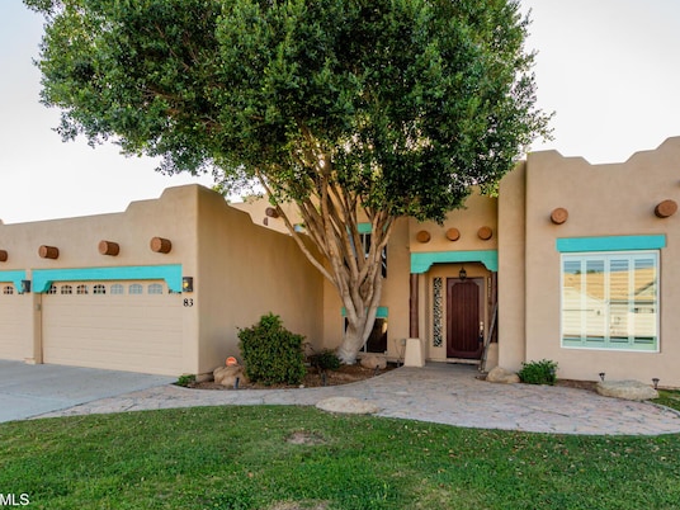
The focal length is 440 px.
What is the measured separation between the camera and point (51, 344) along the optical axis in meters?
11.7

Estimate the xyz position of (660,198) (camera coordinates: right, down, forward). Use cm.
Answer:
(638, -112, 861)

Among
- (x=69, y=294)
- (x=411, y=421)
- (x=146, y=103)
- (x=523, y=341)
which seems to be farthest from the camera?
(x=69, y=294)

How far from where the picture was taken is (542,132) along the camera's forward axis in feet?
33.9

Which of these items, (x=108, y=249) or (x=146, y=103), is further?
(x=108, y=249)

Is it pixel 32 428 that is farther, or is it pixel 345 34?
pixel 345 34

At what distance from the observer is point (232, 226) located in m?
10.6

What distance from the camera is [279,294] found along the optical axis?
40.2 feet

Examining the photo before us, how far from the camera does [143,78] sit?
745cm

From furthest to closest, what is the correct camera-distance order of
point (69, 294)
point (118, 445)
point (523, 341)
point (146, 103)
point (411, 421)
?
point (69, 294)
point (523, 341)
point (146, 103)
point (411, 421)
point (118, 445)

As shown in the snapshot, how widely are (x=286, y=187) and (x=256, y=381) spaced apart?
413 centimetres

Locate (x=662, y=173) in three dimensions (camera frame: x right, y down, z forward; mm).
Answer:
(6421, -1624, 8596)

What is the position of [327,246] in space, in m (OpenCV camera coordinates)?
(-0.28, -0.20, 10.46)

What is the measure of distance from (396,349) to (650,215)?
694 centimetres

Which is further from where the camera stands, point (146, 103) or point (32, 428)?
point (146, 103)

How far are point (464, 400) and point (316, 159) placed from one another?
5.50m

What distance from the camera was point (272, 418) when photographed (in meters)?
6.34

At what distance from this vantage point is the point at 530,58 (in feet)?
33.0

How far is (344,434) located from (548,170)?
721 centimetres

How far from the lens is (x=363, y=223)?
42.7 feet

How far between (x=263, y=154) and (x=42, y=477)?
5.85m

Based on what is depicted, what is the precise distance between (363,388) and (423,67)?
598 centimetres

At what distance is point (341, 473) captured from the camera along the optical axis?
431 cm
